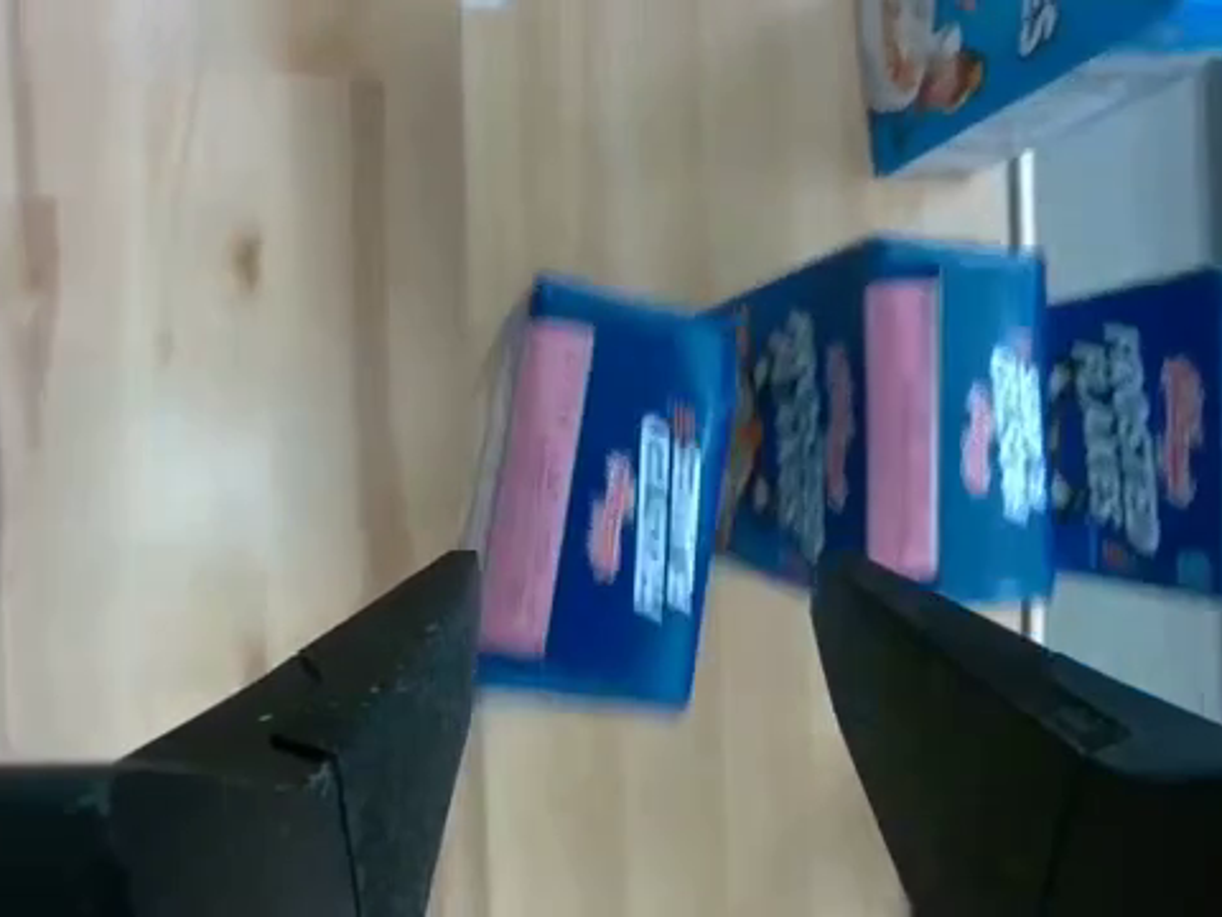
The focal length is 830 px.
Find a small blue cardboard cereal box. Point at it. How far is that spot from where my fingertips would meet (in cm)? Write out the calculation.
Where the fingertips would meet: pixel (667, 595), depth ≈ 10.9 cm
Small blue cardboard cereal box: pixel (1213, 429), depth ≈ 17.6 cm
Forward = object depth − fingertip depth = 17.6 − 10.9 = 6.7 cm
Right of the fingertips ≈ 12.4 cm
Down from the fingertips ≈ -2.4 cm
Straight-line distance = √(forward² + right² + down²) = √(6.7² + 12.4² + (-2.4)²) = 14.3 cm
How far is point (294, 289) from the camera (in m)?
0.291
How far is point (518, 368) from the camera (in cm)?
14.3
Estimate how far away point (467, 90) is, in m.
0.260
